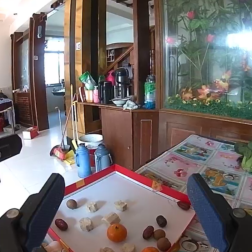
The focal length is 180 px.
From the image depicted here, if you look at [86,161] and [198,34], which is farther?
[86,161]

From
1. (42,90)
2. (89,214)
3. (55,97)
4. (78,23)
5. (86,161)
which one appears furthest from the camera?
(55,97)

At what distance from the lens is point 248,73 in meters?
1.174

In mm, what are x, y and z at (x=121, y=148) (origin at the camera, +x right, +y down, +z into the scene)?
(-52, 231, 1867)

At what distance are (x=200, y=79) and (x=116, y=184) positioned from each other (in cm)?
129.1

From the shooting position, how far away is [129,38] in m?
5.502

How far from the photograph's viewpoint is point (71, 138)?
2.391 metres

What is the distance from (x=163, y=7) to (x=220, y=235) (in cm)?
183.2

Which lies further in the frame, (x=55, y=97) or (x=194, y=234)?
(x=55, y=97)

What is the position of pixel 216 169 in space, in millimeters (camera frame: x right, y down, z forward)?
(293, 141, 534)

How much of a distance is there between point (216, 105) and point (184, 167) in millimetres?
1040

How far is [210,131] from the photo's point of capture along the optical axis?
1389 millimetres

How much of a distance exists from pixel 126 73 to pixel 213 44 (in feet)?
3.269

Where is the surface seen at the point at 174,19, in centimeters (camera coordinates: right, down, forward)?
(44.3, -96.8, 144.6)

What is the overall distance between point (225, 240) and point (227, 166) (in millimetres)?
575

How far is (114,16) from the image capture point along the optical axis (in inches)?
169.86

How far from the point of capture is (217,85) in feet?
4.411

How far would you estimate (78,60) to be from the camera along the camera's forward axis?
6.933ft

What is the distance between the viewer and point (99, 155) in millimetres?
1804

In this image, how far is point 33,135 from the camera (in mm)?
3164

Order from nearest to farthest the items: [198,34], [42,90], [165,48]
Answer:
[198,34] < [165,48] < [42,90]

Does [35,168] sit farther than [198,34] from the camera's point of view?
Yes

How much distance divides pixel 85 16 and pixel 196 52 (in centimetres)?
144.7
